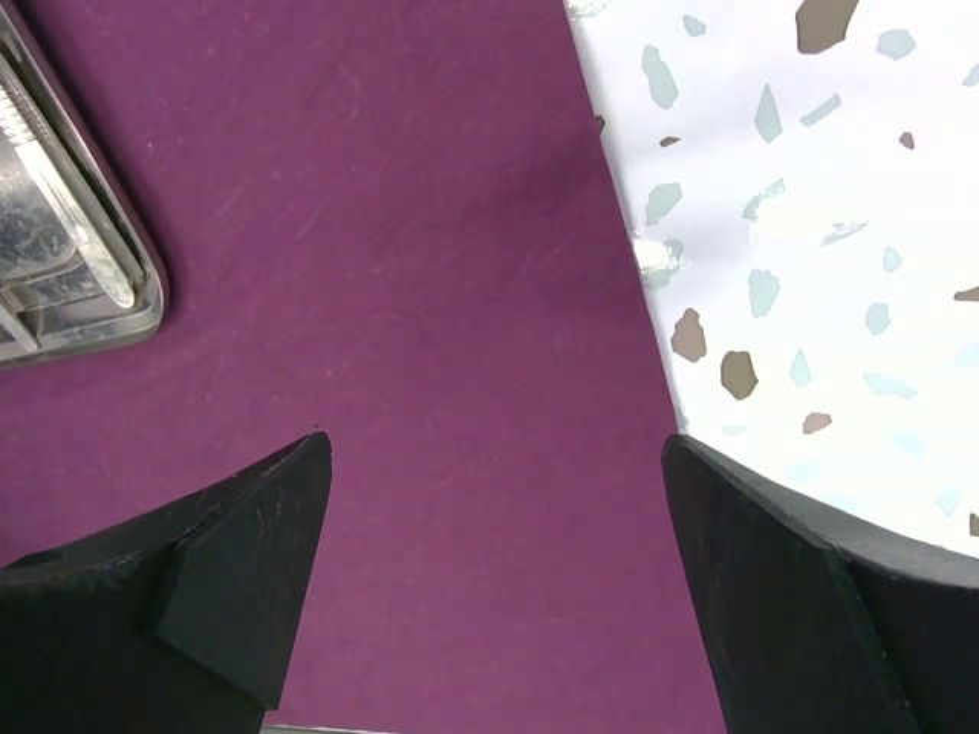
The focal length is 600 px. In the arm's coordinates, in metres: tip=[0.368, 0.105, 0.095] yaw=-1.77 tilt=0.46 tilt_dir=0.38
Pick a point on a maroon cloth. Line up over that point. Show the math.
Maroon cloth: pixel (372, 187)
Going straight down, the gripper lands at: (558, 318)
Offset right in the picture ≈ -0.067 m
Offset up in the picture ≈ 0.046 m
Picture right, in the arm's axes = (cos(yaw), sin(yaw)) = (cos(-1.77), sin(-1.77)) = (-0.198, -0.980)
Picture up, in the arm's axes = (-sin(yaw), cos(yaw)) = (0.980, -0.198)
Move = offset right · picture right + offset up · picture up = -0.067 · (-0.198, -0.980) + 0.046 · (0.980, -0.198) = (0.058, 0.057) m
New position = tip + move = (0.368, 0.105) + (0.058, 0.057) = (0.426, 0.162) m
Length of the move = √(0.058² + 0.057²) = 0.081 m
Lined up already (within 0.02 m)? 0.081 ≥ 0.02, so no
